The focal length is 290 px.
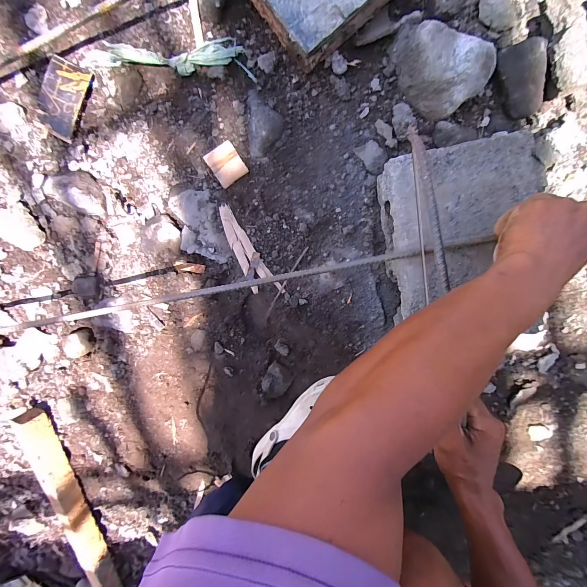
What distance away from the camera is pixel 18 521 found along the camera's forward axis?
2.493 ft

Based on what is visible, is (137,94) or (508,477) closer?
(137,94)

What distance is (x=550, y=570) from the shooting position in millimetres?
664

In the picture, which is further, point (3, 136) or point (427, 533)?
point (427, 533)

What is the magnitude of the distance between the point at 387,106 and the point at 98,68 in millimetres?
501

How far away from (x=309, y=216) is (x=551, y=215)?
332mm

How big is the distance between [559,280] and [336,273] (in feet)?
0.989

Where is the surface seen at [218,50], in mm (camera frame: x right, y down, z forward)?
(-126, -411, 484)

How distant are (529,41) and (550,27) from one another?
4.4cm

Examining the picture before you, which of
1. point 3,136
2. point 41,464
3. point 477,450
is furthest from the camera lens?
point 41,464

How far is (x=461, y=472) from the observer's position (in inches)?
12.44

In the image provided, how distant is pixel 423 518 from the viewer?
2.109 ft

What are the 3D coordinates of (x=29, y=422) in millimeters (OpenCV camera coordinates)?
(-516, 253, 559)

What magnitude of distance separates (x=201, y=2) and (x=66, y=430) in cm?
85.4

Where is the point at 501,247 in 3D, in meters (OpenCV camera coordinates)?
(0.217, -0.048, 0.298)

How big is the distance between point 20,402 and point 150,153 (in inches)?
22.72

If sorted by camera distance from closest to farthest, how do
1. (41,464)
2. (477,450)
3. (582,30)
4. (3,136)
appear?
(477,450), (582,30), (3,136), (41,464)

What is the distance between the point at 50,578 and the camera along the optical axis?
82.8 cm

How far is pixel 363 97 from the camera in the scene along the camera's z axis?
485mm

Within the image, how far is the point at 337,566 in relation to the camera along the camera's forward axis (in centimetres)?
12.1

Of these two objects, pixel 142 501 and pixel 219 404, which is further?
pixel 142 501

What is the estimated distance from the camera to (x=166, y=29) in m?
0.496

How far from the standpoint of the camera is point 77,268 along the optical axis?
21.05 inches
